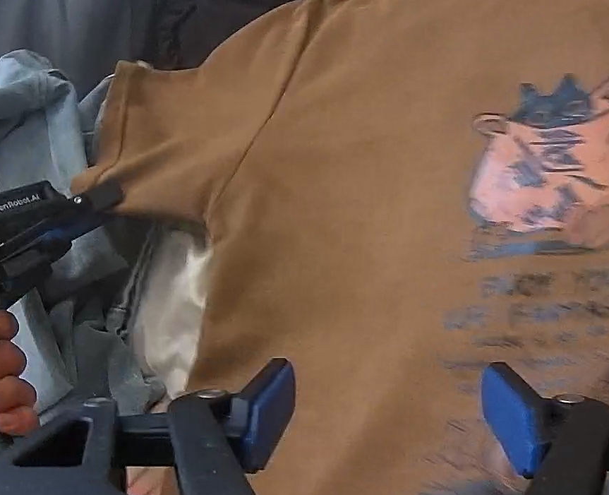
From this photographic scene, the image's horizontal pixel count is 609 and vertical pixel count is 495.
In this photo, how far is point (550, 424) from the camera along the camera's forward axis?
0.08 meters

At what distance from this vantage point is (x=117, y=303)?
39.2 centimetres

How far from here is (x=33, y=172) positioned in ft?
1.29

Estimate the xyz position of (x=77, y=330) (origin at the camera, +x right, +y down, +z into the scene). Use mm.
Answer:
(-175, 62, 373)

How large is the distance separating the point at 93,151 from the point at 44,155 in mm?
45

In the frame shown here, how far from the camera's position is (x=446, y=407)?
211 mm

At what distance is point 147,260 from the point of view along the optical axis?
0.40 metres

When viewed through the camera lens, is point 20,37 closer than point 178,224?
No

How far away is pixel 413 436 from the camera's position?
0.21m

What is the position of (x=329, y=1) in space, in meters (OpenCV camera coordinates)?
(0.015, -0.205, 0.406)

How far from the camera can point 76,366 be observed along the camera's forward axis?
0.36m

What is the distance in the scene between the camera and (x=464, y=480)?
0.623 feet

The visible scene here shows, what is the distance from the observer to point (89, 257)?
0.38m

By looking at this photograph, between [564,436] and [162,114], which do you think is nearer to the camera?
[564,436]

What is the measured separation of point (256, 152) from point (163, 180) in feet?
0.25

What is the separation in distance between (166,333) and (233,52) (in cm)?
23.8

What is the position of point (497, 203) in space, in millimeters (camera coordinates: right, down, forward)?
(93, -22, 244)

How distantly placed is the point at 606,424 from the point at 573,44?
0.836 ft

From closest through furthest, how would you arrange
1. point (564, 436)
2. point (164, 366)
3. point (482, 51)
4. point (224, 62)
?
point (564, 436) < point (482, 51) < point (164, 366) < point (224, 62)

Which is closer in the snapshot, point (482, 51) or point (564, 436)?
point (564, 436)

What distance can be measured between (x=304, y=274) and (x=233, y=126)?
0.15 m

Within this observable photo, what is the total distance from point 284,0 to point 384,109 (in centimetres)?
16.9

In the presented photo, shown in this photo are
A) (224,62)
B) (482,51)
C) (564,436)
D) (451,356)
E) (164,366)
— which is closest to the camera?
(564,436)
